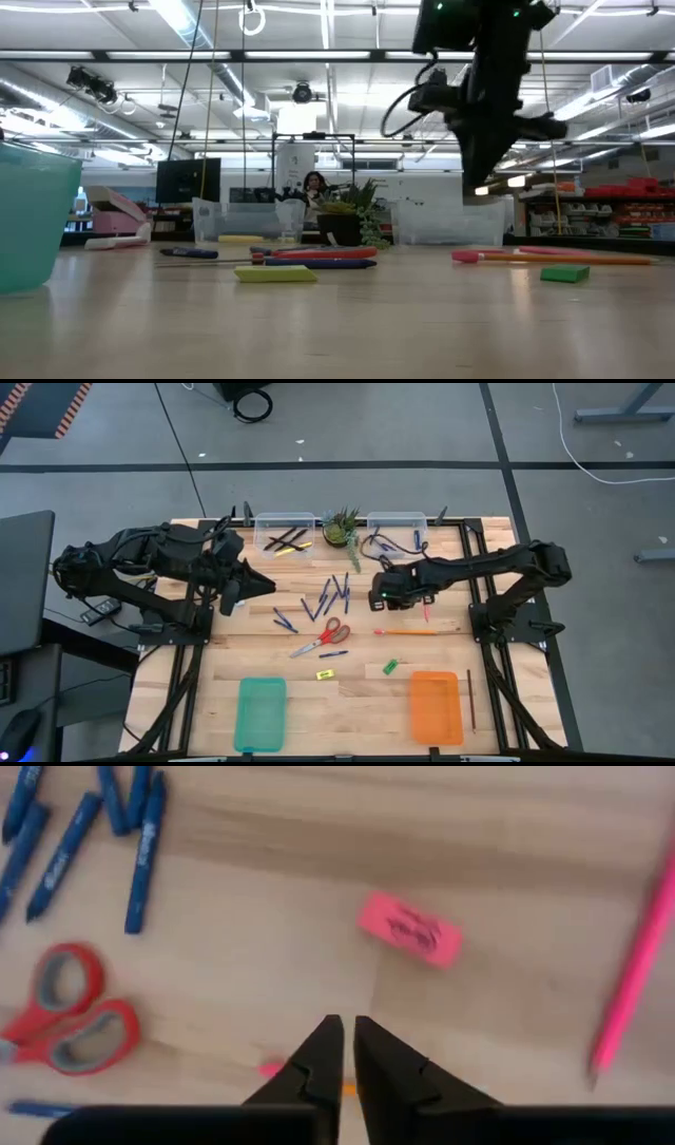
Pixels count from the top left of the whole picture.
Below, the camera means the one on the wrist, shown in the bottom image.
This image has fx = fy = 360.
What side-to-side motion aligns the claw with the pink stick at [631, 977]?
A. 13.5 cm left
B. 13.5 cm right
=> B.
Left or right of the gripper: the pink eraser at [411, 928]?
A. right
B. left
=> A.
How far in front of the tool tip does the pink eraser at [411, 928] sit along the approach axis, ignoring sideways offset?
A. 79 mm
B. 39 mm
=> A.
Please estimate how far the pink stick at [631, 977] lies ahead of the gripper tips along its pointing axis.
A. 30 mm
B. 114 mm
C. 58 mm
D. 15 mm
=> C.
